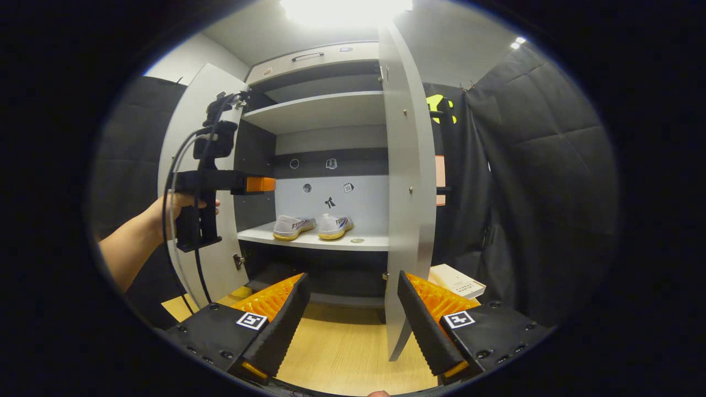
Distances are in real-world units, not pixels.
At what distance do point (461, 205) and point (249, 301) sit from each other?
1142 millimetres

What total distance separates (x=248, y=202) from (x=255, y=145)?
24.1 cm

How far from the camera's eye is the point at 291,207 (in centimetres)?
71.2

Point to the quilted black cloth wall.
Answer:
[540,182]

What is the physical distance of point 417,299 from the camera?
0.309ft

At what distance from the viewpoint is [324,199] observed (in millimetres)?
695

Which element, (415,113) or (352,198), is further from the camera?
(352,198)

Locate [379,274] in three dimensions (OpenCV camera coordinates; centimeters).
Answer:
(8.6, 28.0, 55.5)

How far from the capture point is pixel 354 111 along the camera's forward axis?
20.04 inches

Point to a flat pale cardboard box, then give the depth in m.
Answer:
(457, 281), 0.545 m

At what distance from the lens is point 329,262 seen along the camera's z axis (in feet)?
2.172

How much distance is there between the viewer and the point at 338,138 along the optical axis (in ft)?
2.184

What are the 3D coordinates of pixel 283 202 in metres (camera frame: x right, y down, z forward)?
(-0.305, 0.000, 0.714)

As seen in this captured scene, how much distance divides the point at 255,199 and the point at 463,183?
1.121m

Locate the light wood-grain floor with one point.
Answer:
[342,347]

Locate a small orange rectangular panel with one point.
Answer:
(439, 180)

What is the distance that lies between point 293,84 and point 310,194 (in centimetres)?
51.4

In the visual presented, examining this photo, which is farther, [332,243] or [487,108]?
[487,108]

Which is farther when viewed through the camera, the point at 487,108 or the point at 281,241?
the point at 487,108

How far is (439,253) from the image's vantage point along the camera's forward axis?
3.239ft

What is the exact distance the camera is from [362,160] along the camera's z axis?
66.5cm
